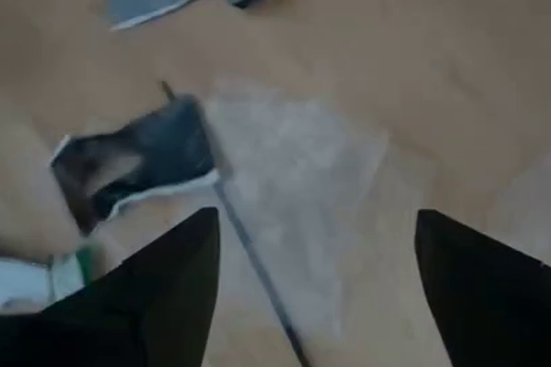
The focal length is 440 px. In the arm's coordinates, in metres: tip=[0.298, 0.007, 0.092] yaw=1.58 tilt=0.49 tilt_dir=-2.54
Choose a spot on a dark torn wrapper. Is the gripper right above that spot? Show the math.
Dark torn wrapper: pixel (135, 158)
Where the gripper would land: (357, 202)
Gap right in the picture ≈ -0.111 m
Gap up in the picture ≈ 0.021 m
Picture right, in the arm's axes = (cos(yaw), sin(yaw)) = (cos(1.58), sin(1.58)) = (-0.009, 1.000)
Picture up, in the arm's axes = (-sin(yaw), cos(yaw)) = (-1.000, -0.009)
Move = gap right × picture right + gap up × picture up = -0.111 × (-0.009, 1.000) + 0.021 × (-1.000, -0.009) = (-0.020, -0.111) m
Target = tip + move = (0.298, 0.007) + (-0.020, -0.111) = (0.278, -0.104) m
Length of the move = √((-0.020)² + (-0.111)²) = 0.113 m
Lined up (within 0.02 m)? 0.113 ≥ 0.02, so no
